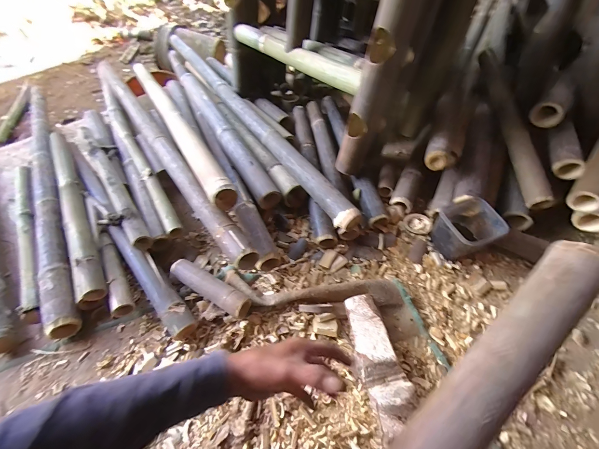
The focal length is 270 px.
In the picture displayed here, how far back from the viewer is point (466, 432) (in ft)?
1.00

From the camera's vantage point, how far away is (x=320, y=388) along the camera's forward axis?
12.47 inches

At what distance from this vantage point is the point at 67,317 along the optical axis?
61.1cm

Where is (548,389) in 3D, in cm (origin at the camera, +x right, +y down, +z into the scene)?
(47.5, 31.4, 51.4)

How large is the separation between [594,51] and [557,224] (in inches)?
16.67

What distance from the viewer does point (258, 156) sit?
2.871ft

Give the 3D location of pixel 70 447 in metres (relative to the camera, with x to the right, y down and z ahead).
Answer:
(-0.213, 0.208, 0.250)

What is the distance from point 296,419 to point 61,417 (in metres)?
0.39

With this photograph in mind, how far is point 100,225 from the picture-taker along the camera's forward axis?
2.430 ft

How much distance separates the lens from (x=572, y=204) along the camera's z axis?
1.944ft

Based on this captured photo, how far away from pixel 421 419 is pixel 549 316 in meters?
0.21

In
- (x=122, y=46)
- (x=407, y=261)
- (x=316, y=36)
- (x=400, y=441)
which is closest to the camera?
(x=400, y=441)

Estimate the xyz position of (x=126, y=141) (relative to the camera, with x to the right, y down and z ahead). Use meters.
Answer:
(-0.625, -0.300, 0.970)

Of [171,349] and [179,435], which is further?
[171,349]

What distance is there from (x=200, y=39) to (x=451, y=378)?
6.387 ft

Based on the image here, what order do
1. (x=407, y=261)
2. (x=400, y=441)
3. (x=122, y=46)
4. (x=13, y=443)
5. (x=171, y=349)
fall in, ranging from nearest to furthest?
(x=13, y=443)
(x=400, y=441)
(x=171, y=349)
(x=407, y=261)
(x=122, y=46)

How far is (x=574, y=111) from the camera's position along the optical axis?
0.74 meters

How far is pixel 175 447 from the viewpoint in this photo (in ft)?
1.63

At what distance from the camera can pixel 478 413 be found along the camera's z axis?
0.31 metres

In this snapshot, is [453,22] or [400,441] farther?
[453,22]

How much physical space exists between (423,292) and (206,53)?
5.810ft

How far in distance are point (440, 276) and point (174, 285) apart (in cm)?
66.4

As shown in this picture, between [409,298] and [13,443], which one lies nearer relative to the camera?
[13,443]
